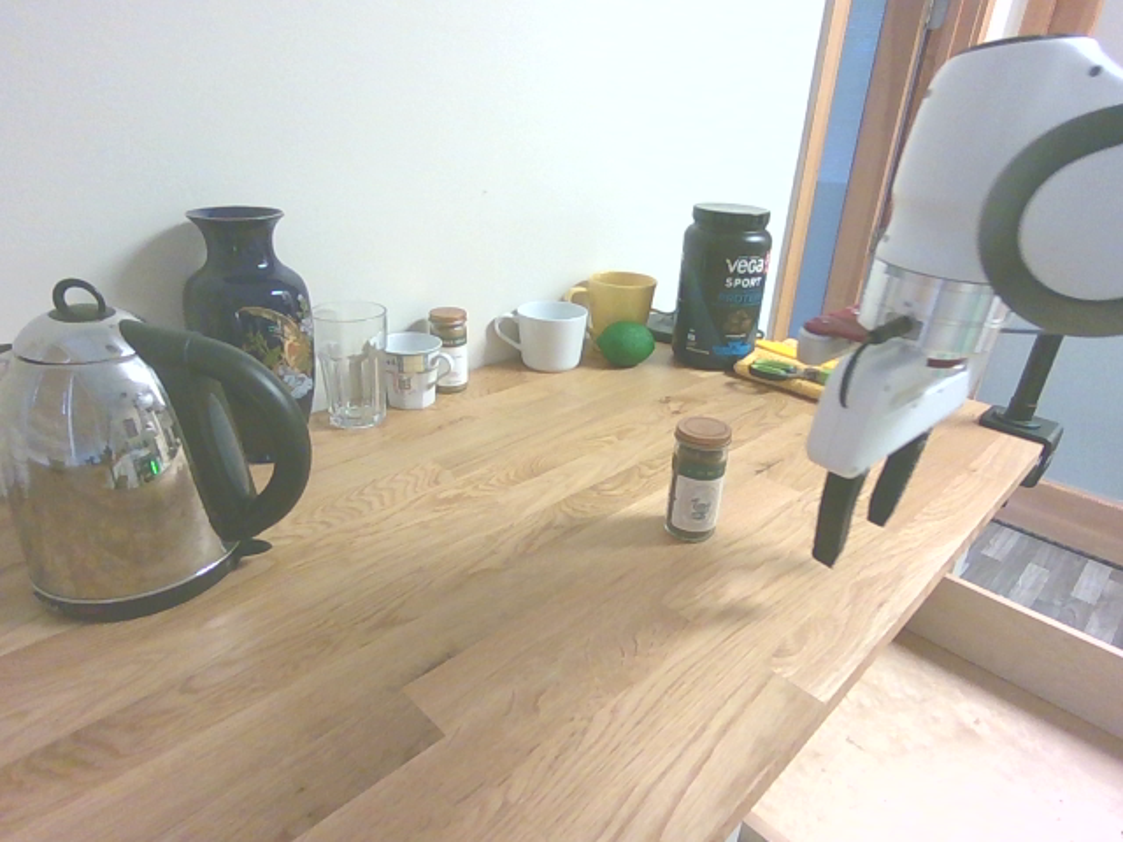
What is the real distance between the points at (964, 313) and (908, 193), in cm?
8.2
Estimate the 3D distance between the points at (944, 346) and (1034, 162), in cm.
14.6
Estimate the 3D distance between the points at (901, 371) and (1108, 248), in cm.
14.4
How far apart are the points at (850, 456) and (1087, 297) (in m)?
0.16
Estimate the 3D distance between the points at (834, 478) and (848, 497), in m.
0.02
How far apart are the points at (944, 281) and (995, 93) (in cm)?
10.4
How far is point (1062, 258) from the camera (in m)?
0.30
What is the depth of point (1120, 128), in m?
0.29
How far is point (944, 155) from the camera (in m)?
0.40
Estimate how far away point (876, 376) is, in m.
0.42
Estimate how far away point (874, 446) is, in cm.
45.0
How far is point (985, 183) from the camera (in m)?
0.39
